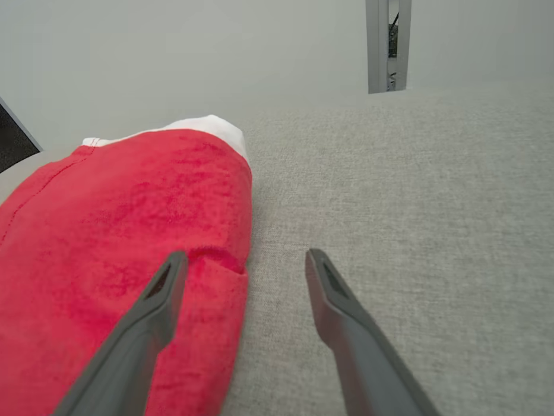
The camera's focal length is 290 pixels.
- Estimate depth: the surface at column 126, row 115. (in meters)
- 0.722m
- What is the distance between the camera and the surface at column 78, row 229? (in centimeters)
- 12.9cm
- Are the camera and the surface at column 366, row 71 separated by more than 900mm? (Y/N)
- N
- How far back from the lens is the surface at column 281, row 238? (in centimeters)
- 16.4cm
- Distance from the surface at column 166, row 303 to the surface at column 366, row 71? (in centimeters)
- 58.3cm
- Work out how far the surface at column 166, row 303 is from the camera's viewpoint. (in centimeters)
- 7.6cm
